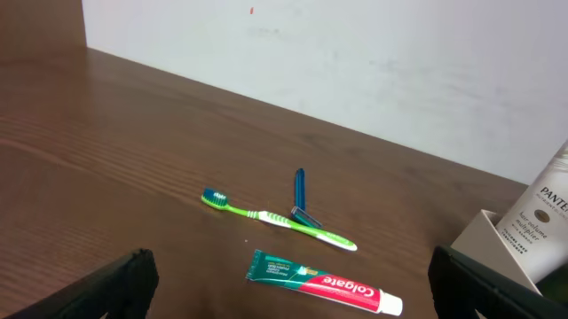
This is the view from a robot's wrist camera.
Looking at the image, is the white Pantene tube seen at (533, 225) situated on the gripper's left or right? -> right
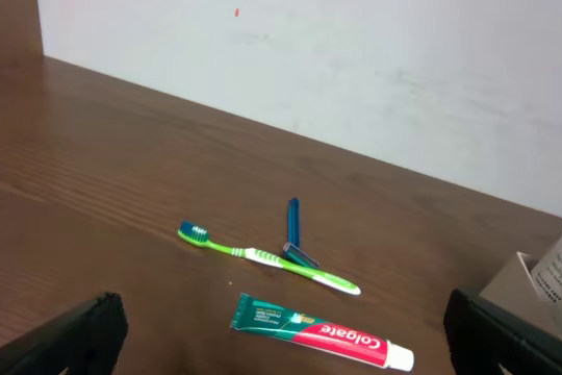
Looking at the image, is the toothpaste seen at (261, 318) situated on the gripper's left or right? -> left
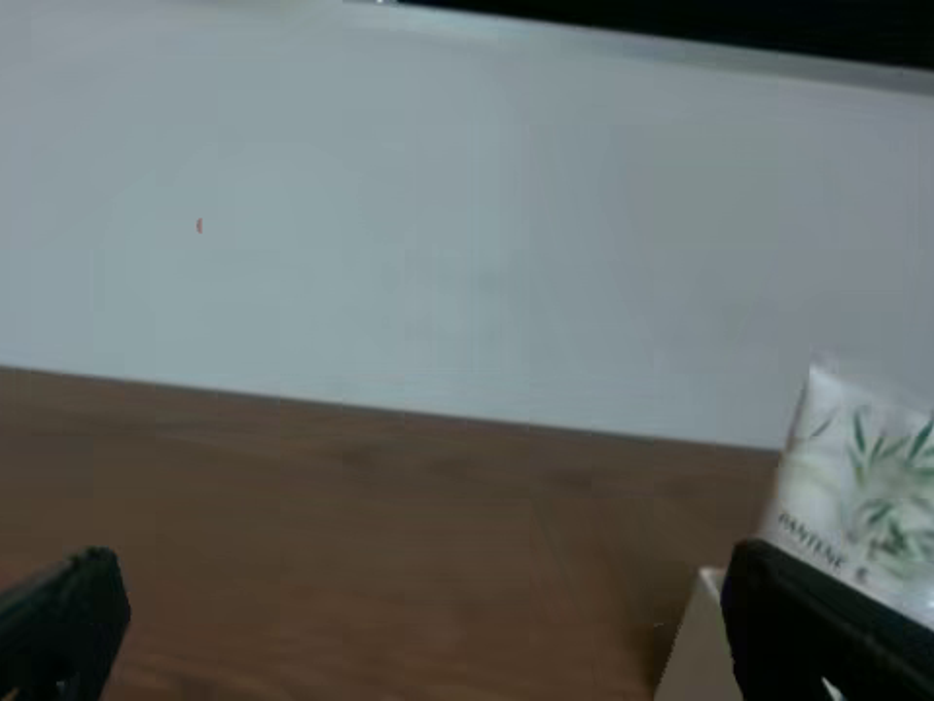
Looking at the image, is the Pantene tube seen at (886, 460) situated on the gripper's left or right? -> right
